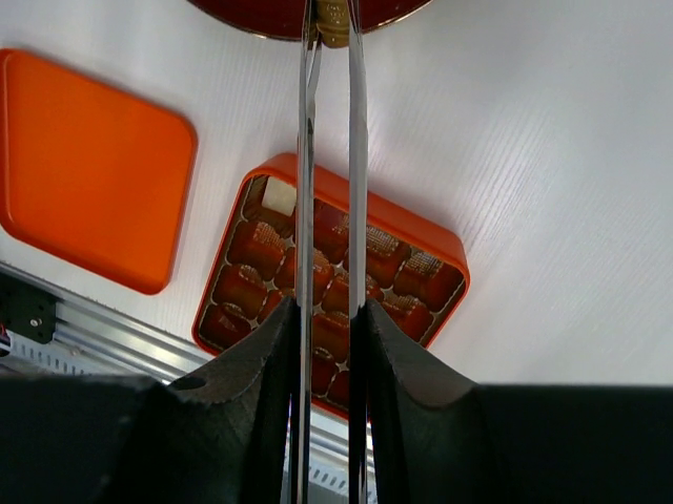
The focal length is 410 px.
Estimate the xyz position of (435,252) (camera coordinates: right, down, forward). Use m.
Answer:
(0.069, 0.001, 0.292)

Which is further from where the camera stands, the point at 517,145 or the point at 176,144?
the point at 176,144

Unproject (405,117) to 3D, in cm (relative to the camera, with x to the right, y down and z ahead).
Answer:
(5.1, -10.1, 30.9)

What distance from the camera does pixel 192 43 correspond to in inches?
12.40

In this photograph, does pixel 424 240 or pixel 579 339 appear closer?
pixel 424 240

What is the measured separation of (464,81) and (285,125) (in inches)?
5.45

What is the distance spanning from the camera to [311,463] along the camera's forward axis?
48.2cm

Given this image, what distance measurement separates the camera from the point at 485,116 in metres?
0.299

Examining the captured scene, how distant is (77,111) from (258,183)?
7.26 inches

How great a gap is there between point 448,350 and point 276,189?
217 mm

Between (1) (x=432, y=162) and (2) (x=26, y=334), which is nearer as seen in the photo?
(1) (x=432, y=162)

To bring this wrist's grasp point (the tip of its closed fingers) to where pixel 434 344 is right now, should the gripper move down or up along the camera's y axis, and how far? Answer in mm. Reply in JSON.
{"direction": "down", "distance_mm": 70}

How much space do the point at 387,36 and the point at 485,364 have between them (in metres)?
0.296

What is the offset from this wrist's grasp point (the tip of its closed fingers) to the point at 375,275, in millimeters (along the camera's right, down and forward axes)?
(32, 1, 174)

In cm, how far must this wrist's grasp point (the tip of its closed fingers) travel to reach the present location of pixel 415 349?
6.0

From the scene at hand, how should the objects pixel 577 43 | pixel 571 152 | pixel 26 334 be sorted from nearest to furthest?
pixel 577 43
pixel 571 152
pixel 26 334

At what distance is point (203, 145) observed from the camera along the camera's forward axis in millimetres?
348

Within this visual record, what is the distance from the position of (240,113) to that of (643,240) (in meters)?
0.331

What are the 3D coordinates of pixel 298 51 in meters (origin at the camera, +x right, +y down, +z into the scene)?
(-0.030, -0.148, 0.304)

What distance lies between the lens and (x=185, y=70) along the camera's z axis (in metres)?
0.325

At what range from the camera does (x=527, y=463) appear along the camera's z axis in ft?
0.100

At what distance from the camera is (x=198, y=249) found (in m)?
0.392

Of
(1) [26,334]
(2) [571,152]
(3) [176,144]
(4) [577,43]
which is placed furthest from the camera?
(1) [26,334]

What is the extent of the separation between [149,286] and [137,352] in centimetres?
9.8

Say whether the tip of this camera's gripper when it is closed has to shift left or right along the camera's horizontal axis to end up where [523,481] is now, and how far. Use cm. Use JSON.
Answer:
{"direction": "right", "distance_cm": 1.6}

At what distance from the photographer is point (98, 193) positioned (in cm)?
38.5

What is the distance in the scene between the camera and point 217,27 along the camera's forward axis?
12.09 inches
